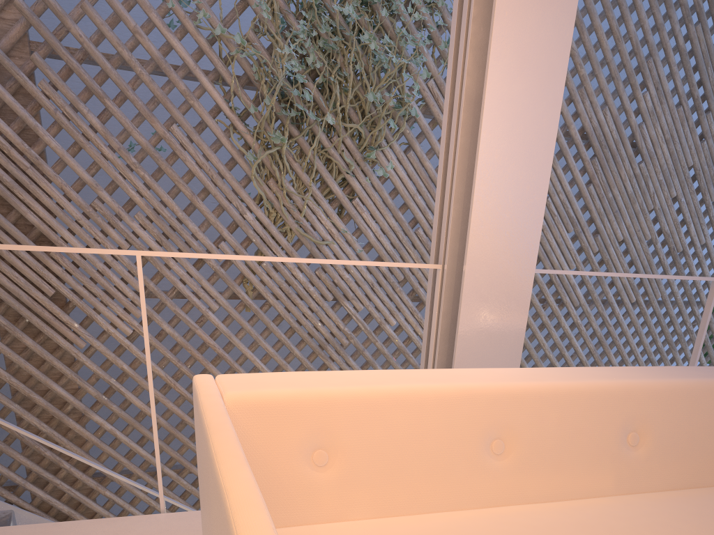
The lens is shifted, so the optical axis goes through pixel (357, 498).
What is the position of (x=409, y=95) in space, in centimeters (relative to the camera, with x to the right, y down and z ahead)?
(22, -166, 236)

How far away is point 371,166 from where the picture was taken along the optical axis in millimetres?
2481

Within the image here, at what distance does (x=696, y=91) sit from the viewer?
293cm

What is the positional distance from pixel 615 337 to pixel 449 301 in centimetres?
262

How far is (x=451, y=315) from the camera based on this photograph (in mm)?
1165

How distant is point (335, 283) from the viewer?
2.56m

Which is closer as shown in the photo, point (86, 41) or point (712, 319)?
point (86, 41)

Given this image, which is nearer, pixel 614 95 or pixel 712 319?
pixel 614 95

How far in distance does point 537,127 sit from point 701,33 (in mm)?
2808

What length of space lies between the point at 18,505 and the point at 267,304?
4.42 feet

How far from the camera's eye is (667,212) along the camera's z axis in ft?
10.3

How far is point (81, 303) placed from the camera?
2.18m

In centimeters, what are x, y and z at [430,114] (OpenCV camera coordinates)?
(33, -170, 254)

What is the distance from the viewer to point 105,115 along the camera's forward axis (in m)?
2.04

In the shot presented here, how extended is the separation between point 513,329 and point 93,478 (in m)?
2.07

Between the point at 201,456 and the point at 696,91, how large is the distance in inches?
142

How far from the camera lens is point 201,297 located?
235cm

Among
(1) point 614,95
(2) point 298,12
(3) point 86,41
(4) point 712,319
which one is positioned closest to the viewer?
(3) point 86,41

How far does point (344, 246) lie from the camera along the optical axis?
2506 mm

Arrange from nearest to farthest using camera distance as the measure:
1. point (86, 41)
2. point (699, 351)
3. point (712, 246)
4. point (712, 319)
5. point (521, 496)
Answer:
1. point (521, 496)
2. point (699, 351)
3. point (86, 41)
4. point (712, 246)
5. point (712, 319)

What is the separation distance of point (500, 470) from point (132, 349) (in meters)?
1.98

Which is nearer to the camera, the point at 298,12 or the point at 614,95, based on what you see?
the point at 298,12

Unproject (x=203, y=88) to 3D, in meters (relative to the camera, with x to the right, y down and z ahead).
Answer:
(-0.57, -1.52, 2.13)
